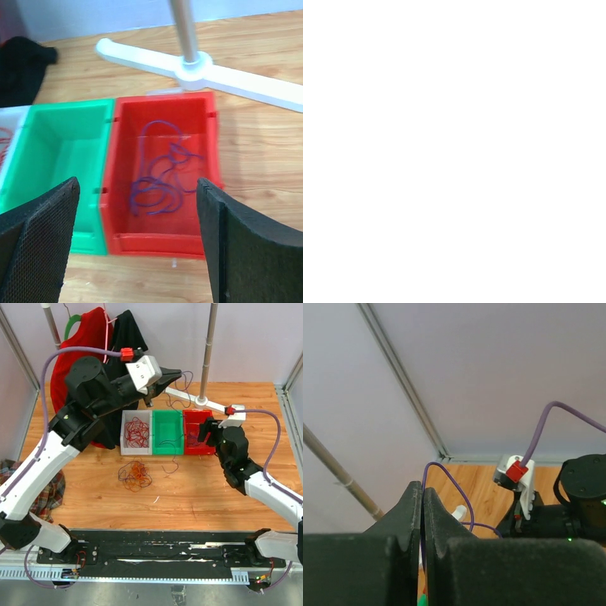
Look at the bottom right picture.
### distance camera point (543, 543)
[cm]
3.6 cm

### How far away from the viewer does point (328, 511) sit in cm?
63.4 cm

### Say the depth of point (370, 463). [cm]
75.4 cm

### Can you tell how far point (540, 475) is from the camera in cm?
79.2 cm

